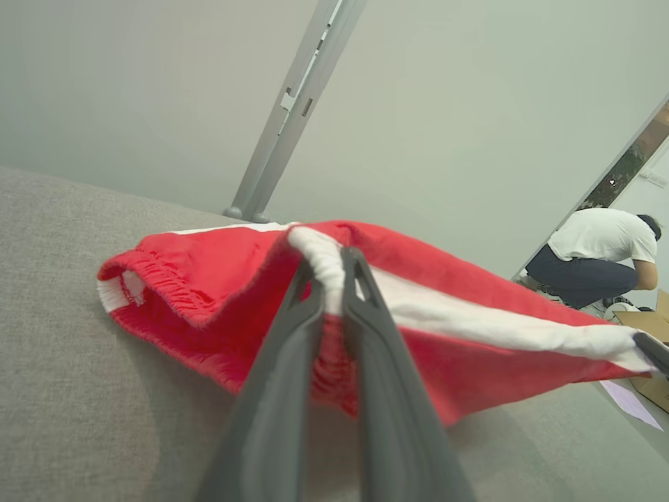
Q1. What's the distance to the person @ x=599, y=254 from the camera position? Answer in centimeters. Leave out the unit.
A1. 218

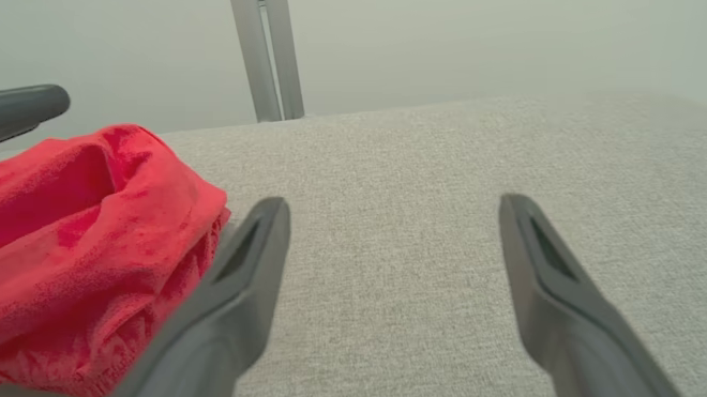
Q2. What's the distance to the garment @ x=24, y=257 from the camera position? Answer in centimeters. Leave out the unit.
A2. 23

